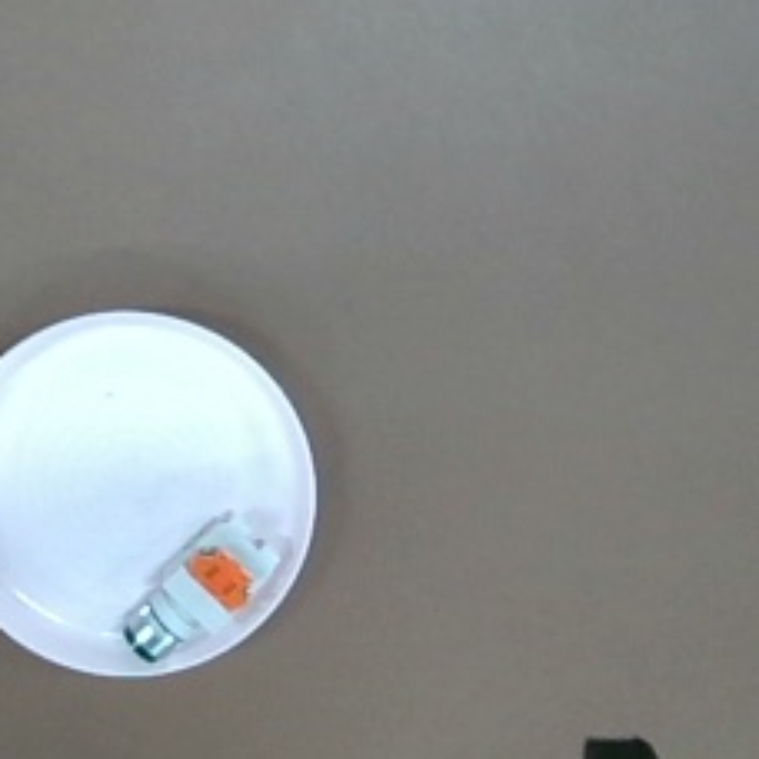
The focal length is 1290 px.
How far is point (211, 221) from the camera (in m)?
0.637
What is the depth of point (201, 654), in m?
0.641
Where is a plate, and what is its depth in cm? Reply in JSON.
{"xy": [124, 461], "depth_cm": 64.1}
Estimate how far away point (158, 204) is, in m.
0.635
